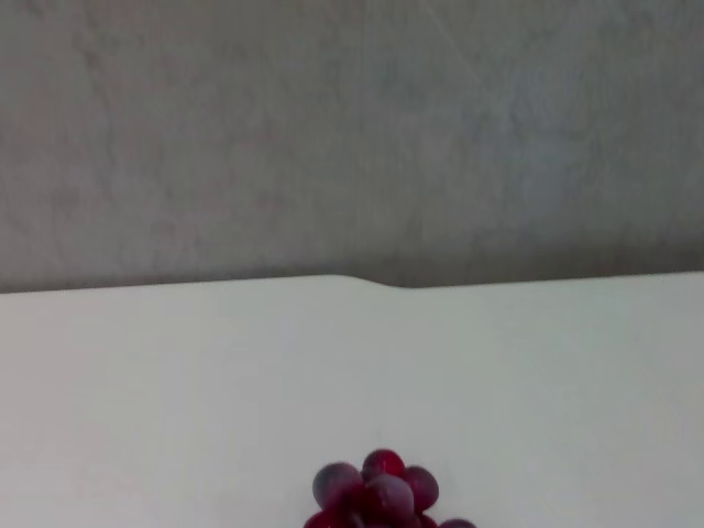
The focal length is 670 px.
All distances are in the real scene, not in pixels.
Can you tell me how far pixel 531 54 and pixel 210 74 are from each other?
19.5 cm

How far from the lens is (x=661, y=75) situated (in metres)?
0.43

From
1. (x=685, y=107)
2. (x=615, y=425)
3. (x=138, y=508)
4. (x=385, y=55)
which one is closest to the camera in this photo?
(x=138, y=508)

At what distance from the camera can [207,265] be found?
466mm

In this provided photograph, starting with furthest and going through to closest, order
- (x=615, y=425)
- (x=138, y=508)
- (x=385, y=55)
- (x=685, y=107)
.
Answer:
(x=685, y=107) > (x=385, y=55) > (x=615, y=425) > (x=138, y=508)

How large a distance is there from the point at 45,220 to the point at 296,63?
190 mm

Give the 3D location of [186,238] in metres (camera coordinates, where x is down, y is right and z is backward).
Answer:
(-0.019, -0.107, -0.452)

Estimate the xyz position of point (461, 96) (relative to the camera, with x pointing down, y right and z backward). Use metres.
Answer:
(-0.107, 0.073, -0.422)

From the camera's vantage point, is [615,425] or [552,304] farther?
[552,304]

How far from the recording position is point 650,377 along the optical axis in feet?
1.28

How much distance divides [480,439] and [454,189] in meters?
0.18

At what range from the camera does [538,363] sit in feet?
1.30

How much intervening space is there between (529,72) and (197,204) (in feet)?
0.74

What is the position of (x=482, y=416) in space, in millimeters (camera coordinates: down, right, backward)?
(80, 73, -359)

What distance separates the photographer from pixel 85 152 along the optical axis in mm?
412

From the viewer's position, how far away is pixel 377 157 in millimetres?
438

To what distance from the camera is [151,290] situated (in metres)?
0.45

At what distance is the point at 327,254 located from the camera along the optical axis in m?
0.47

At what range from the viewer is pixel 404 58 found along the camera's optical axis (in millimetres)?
405

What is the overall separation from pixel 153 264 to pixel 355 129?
0.545 feet

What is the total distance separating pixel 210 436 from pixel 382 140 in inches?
8.33

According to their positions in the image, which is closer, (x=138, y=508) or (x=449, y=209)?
(x=138, y=508)
